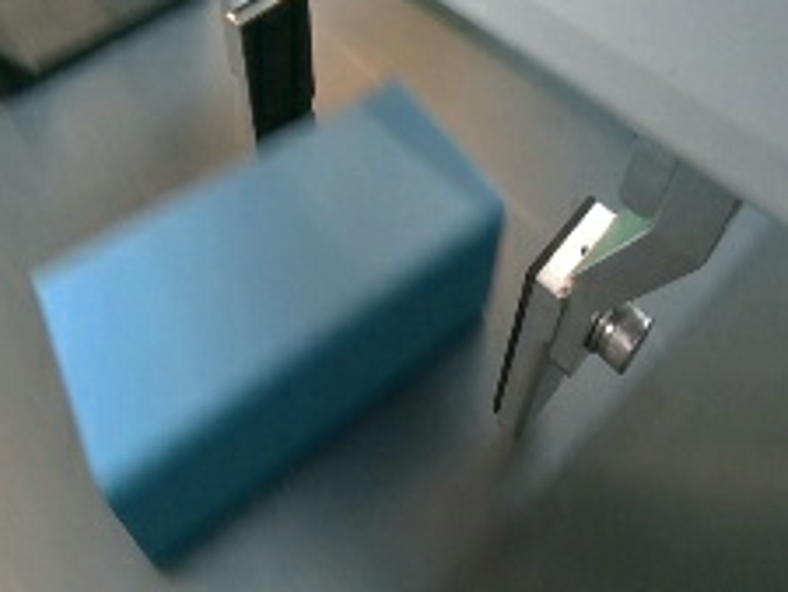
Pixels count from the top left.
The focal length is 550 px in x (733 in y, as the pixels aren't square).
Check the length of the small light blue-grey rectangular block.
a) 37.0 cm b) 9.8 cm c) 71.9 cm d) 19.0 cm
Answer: b
